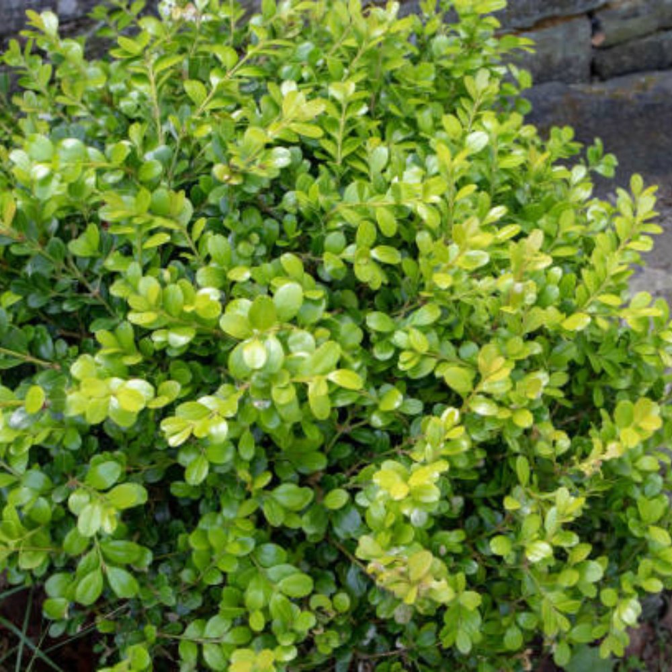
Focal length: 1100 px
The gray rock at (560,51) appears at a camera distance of 1657 mm.
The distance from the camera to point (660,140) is 1596 mm.
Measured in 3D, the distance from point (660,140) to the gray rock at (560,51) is 207 mm.
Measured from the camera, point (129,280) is 964 mm away.
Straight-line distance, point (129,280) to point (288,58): 299 mm.
